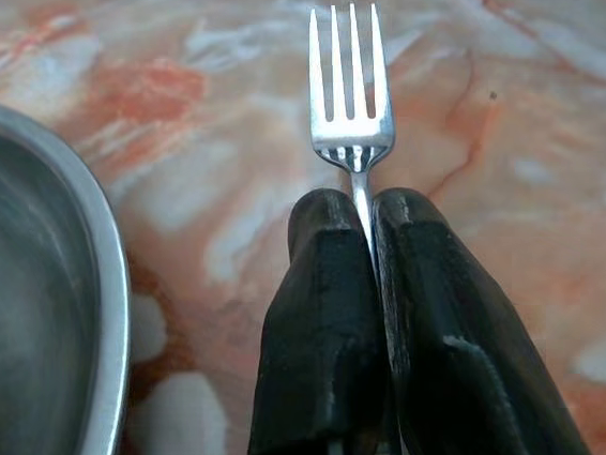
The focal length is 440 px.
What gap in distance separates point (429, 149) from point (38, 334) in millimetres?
133

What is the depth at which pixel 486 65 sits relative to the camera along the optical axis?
185 millimetres

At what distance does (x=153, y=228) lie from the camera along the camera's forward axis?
0.443 ft

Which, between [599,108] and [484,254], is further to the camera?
[599,108]

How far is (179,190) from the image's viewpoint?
0.470 feet

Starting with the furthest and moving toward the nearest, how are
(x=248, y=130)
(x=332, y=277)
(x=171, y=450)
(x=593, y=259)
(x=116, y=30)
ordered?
(x=116, y=30) → (x=248, y=130) → (x=593, y=259) → (x=171, y=450) → (x=332, y=277)

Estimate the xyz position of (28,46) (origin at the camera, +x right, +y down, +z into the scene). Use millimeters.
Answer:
(-125, -82, 193)

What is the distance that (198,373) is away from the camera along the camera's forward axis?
110mm

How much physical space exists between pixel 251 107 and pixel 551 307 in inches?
4.82

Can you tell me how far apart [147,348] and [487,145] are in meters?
0.131

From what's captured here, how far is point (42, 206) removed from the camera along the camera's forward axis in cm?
11.7

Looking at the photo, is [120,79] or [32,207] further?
[120,79]

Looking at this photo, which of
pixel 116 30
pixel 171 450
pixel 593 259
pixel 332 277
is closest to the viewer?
pixel 332 277

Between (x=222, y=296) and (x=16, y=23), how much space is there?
0.608 feet

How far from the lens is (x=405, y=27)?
0.664ft

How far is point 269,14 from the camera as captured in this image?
209 mm

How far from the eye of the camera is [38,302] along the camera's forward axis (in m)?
0.115

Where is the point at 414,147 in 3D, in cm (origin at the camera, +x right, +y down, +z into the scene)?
(4.0, -2.9, 15.3)

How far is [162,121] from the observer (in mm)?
163

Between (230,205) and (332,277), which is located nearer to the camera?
(332,277)

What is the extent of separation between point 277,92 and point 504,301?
13.2 centimetres

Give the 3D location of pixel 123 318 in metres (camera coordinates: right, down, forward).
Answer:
(-0.033, 0.017, 0.080)

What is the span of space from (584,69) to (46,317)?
0.224 metres
